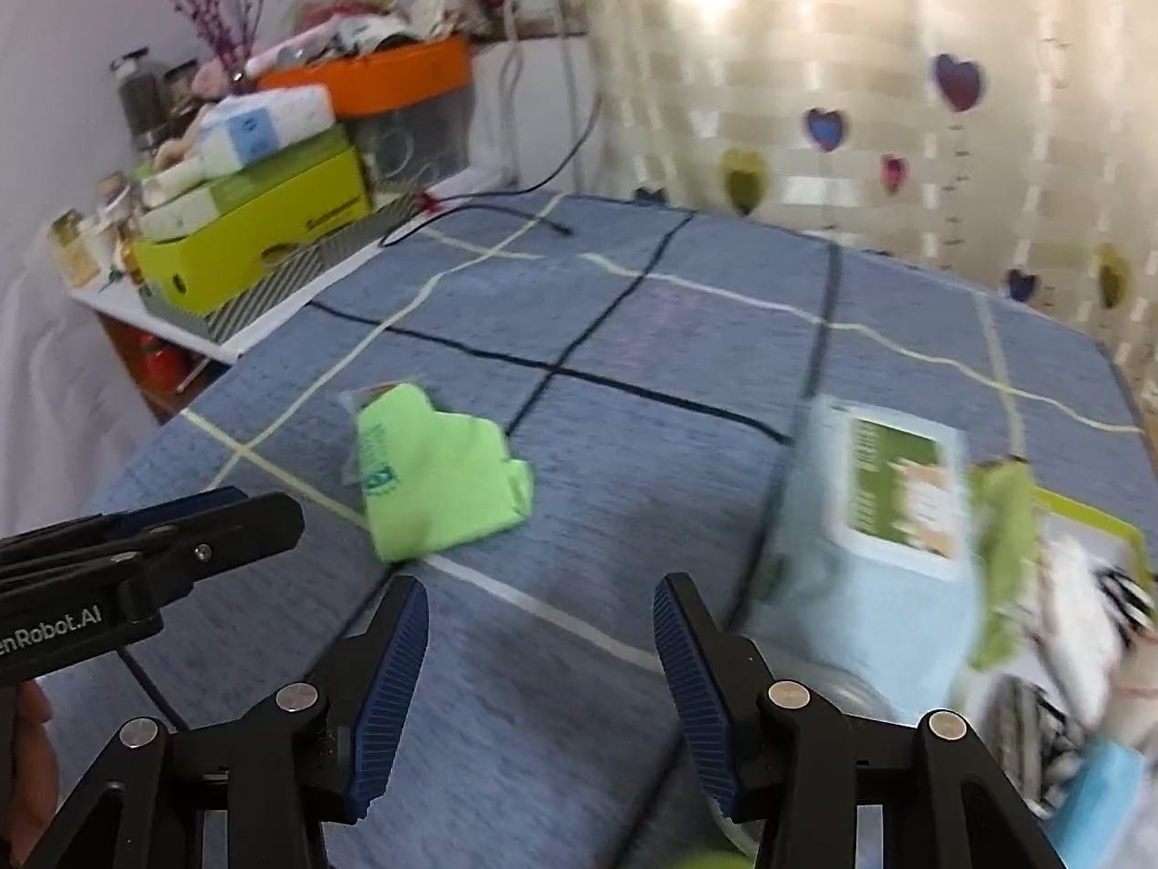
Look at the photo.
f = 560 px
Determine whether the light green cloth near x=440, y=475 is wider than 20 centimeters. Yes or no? No
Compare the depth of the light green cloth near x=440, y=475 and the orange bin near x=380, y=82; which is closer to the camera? the light green cloth
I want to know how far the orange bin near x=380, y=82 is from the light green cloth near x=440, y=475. Around 53.2 centimeters.
